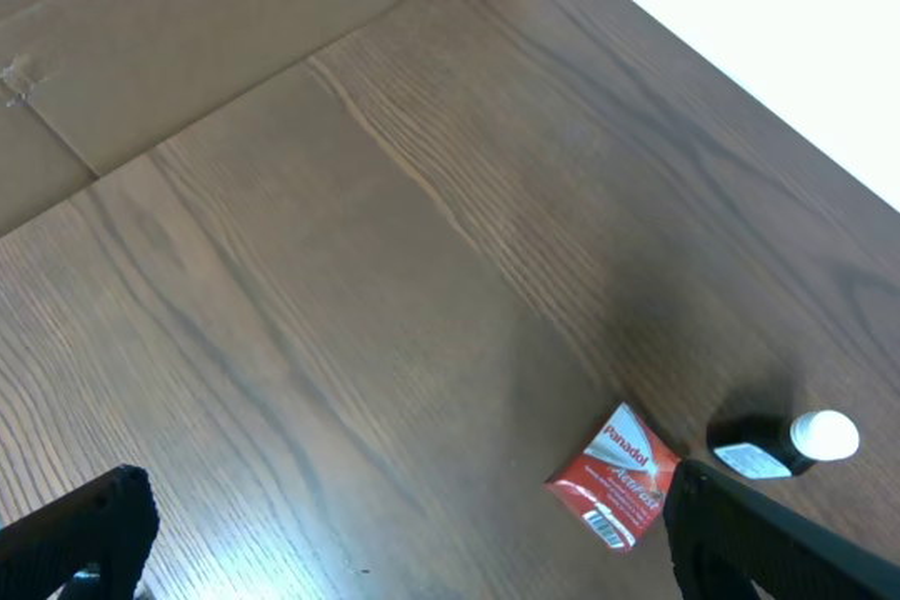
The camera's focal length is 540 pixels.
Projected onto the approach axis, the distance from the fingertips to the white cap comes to 20 cm.
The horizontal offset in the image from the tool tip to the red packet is 16 cm right.
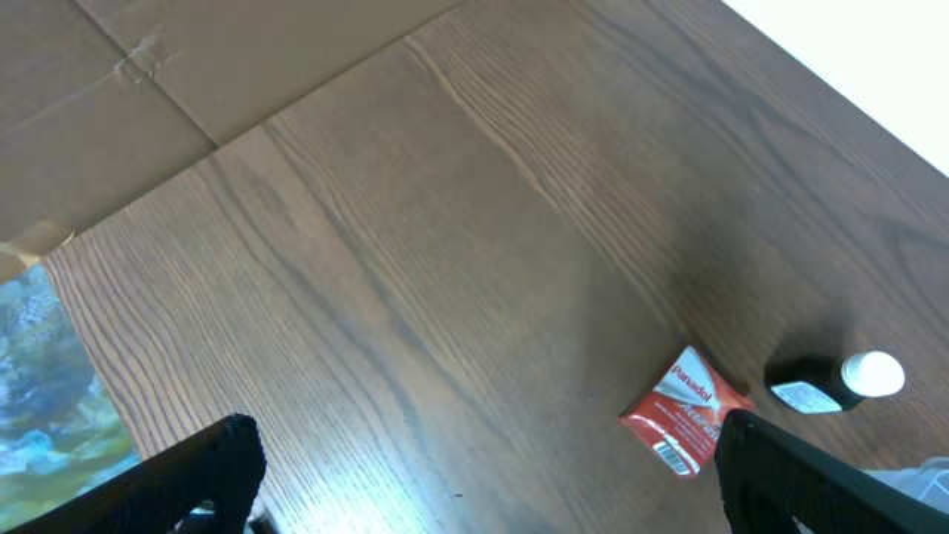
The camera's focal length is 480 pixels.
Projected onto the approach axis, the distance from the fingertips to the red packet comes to 23 cm.
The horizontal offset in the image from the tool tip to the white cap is 27 cm right.
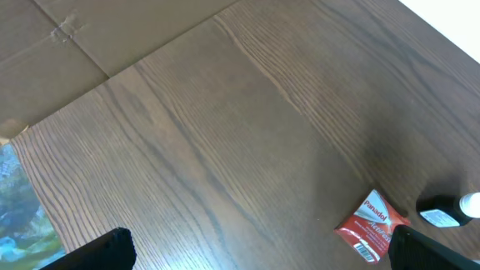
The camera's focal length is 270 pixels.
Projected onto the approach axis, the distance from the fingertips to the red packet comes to 23 cm.
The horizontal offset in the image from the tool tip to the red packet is 16 cm right.
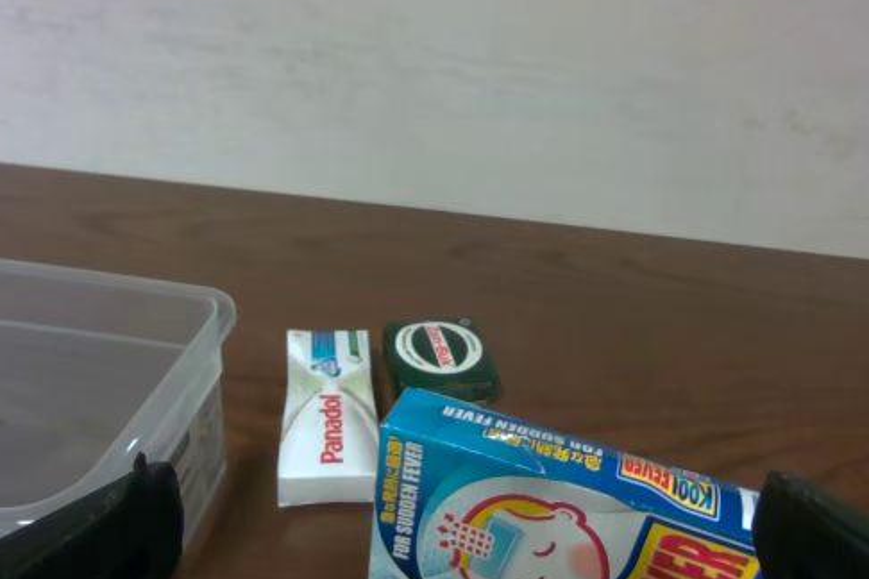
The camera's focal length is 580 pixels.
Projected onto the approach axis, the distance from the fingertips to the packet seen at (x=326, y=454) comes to 15 cm.
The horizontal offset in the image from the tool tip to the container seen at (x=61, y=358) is 21 cm left.
